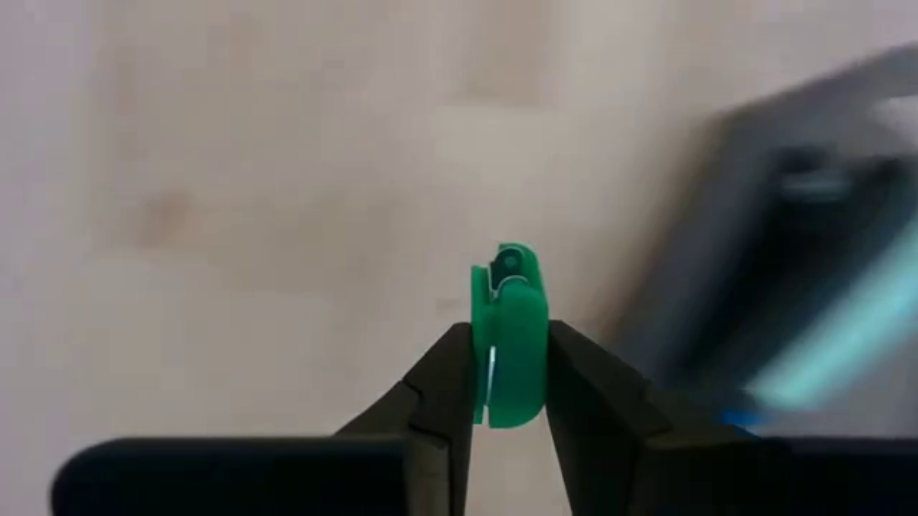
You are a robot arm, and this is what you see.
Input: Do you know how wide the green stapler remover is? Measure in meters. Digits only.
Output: 0.015
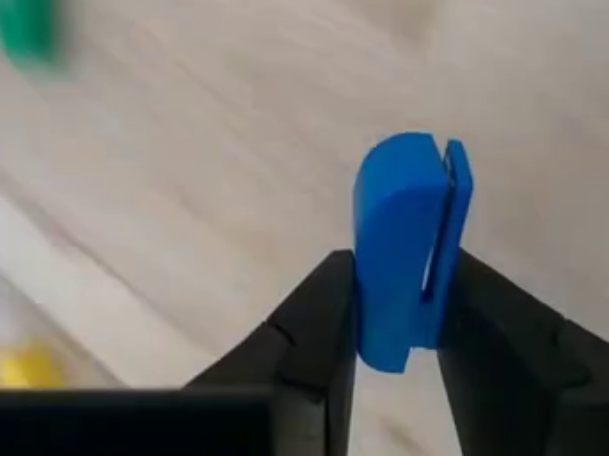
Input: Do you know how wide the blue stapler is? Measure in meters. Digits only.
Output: 0.017
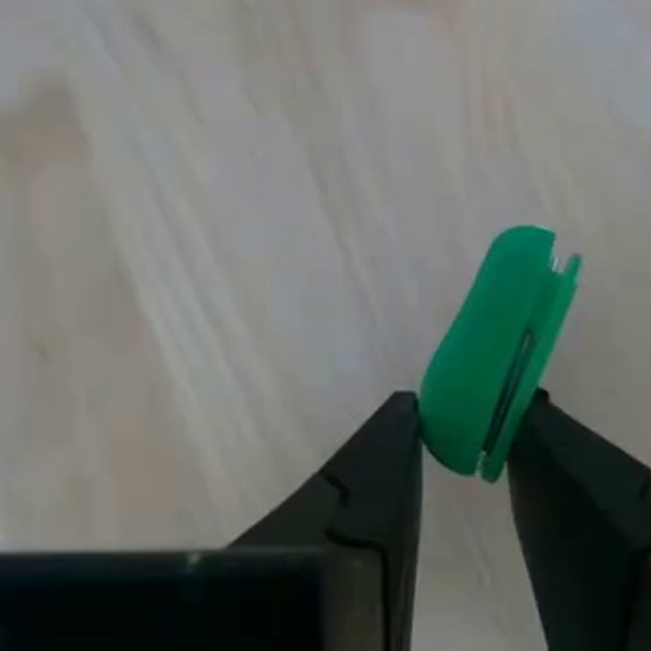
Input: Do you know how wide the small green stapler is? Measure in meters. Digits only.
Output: 0.015
